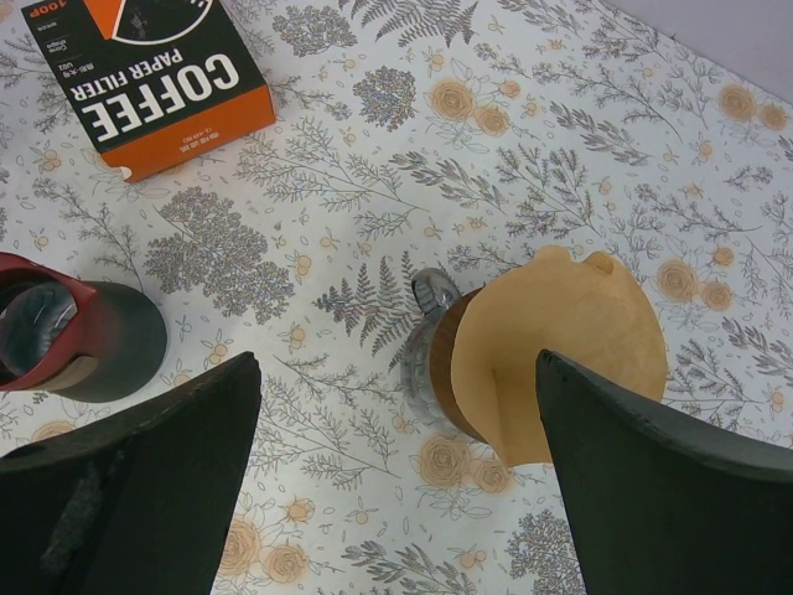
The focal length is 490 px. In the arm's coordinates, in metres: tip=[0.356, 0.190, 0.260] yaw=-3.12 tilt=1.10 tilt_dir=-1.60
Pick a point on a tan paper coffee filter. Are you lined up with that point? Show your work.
Tan paper coffee filter: at (585, 310)
Going straight down, the gripper lands at: (366, 396)
Offset right in the image ≈ 0.097 m
Offset up in the image ≈ 0.033 m
Image right, in the arm's axes = (cos(yaw), sin(yaw)) = (cos(-3.12), sin(-3.12)) = (-1.000, -0.022)
Image up, in the arm's axes = (-sin(yaw), cos(yaw)) = (0.022, -1.000)
Move = offset right × image right + offset up × image up = 0.097 × (-1.000, -0.022) + 0.033 × (0.022, -1.000) = (-0.096, -0.035) m
Target = tip + move = (0.356, 0.190) + (-0.096, -0.035) = (0.260, 0.155) m
Distance to move = √((-0.096)² + (-0.035)²) = 0.102 m
Lined up (within 0.02 m)? 0.102 ≥ 0.02, so no
